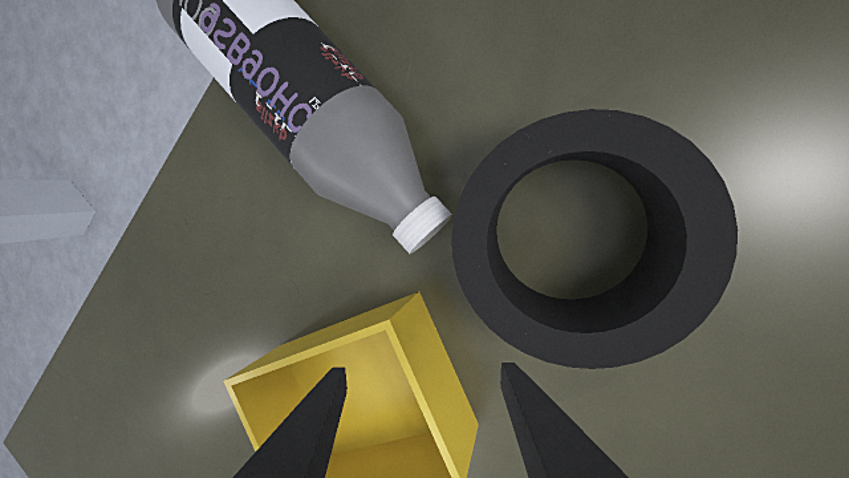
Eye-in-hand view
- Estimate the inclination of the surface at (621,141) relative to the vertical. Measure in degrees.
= 90
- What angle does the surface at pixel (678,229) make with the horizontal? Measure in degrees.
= 90
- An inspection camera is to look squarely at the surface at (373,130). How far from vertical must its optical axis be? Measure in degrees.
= 49
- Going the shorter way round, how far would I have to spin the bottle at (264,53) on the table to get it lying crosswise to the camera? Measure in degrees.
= 46
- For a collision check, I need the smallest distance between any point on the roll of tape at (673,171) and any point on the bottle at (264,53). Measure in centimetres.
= 0.5
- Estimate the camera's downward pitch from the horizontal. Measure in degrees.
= 71
